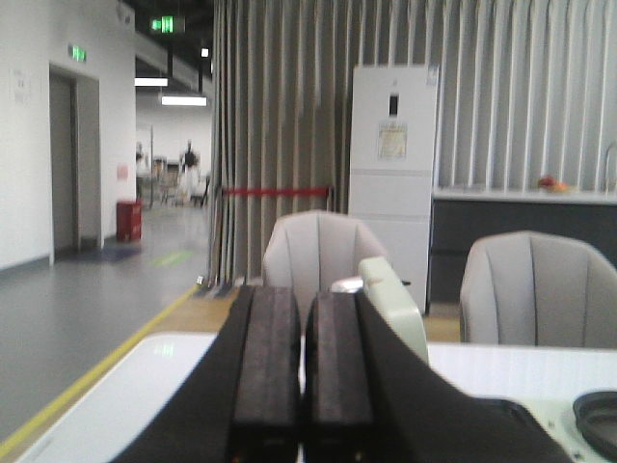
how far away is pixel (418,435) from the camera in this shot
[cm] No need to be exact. approximately 7 cm
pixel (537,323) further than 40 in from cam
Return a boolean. true
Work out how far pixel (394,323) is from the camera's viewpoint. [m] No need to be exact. approximately 0.30 m
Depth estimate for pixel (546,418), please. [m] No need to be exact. approximately 0.55 m
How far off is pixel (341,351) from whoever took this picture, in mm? approximately 93 mm
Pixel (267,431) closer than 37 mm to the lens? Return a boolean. false
